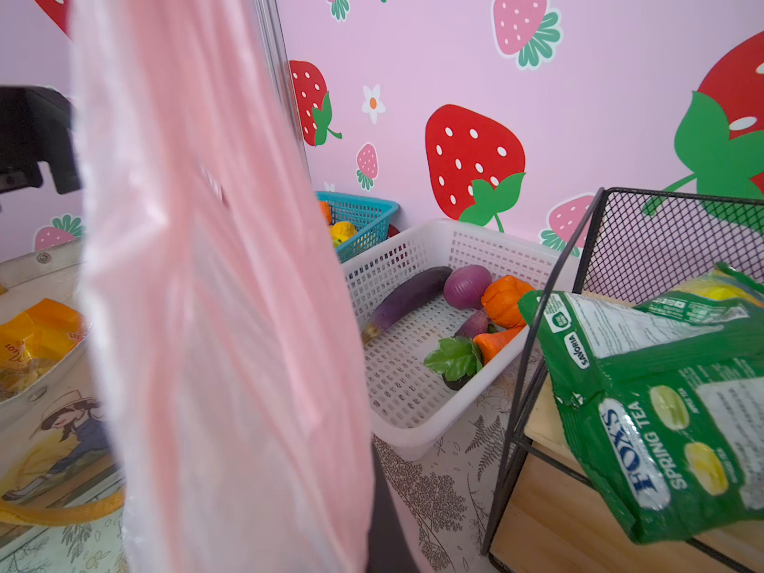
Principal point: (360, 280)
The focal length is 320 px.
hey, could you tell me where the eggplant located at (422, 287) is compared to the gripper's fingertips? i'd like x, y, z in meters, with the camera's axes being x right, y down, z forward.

(0.105, -0.037, 0.426)

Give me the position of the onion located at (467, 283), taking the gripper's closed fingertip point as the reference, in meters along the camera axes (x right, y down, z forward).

(0.163, -0.044, 0.383)

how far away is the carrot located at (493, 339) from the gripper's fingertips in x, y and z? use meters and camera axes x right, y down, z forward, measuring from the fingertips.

(0.158, 0.016, 0.280)

